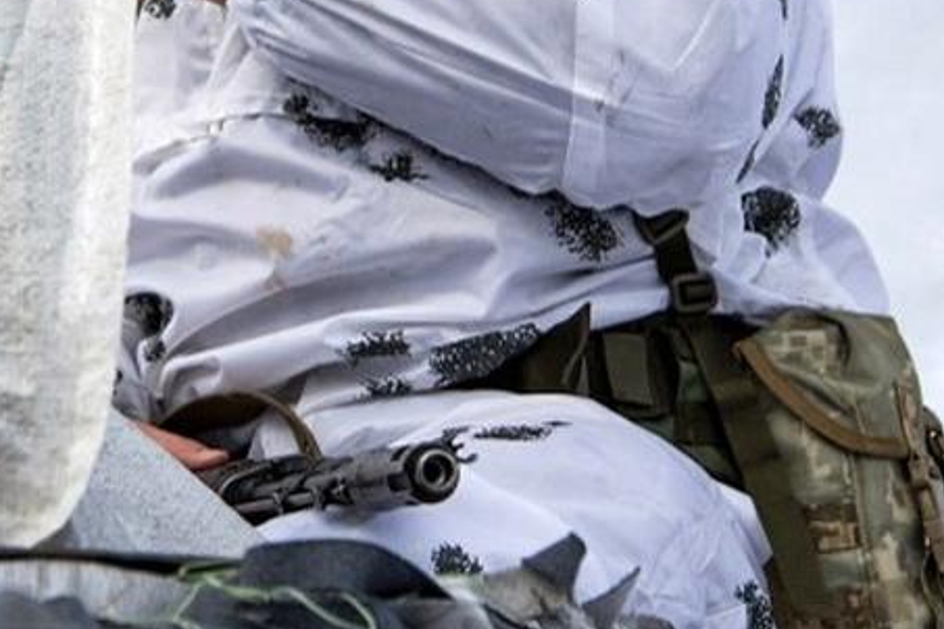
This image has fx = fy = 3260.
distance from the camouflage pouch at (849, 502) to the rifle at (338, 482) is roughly 2 ft
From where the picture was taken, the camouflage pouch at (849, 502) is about 9 ft away.
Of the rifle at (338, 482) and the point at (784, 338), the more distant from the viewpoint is the point at (784, 338).
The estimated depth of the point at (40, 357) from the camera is 7 ft.
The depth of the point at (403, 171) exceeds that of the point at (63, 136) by 2 ft.
